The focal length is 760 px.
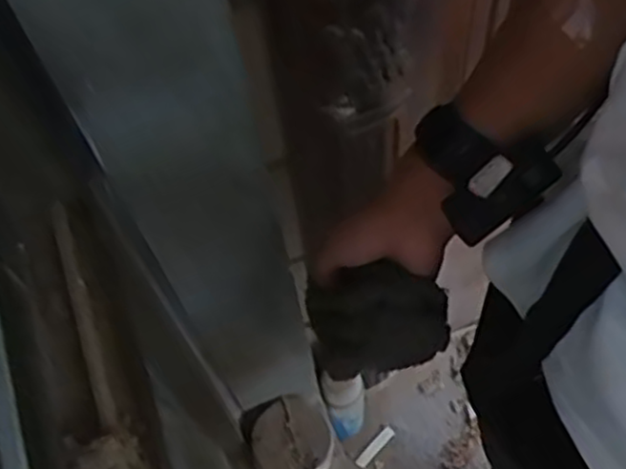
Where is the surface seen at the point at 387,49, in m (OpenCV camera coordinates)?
(0.060, -0.146, 0.602)

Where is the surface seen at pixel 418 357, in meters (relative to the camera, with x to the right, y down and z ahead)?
(0.080, 0.094, 0.565)

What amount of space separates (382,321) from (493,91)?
0.599 ft

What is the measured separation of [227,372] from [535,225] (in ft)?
1.601

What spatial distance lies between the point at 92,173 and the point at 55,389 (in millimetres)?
133

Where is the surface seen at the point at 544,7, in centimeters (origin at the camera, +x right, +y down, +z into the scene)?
(13.7, -13.4, 44.4)

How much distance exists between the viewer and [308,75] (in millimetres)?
605

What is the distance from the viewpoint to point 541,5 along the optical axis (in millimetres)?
446

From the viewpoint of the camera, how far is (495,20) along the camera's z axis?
3.348ft

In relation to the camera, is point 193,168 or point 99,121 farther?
point 193,168

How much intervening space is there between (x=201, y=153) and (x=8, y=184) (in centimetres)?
12.3

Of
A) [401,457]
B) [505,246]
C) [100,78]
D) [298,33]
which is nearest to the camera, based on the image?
[100,78]

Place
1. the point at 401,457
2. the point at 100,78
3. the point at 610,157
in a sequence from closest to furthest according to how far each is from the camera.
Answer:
the point at 610,157
the point at 100,78
the point at 401,457

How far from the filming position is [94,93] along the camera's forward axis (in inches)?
16.76

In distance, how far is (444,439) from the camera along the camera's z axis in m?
1.329

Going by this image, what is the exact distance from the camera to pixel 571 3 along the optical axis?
16.95 inches

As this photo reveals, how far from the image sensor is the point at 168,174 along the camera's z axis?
52.2cm

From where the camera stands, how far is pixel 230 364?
0.831 metres

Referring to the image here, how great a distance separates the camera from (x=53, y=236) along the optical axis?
0.477 m

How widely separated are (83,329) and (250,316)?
0.314 meters

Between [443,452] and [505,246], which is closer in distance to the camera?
[505,246]

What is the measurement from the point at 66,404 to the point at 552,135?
324 mm

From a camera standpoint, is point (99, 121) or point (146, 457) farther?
point (99, 121)
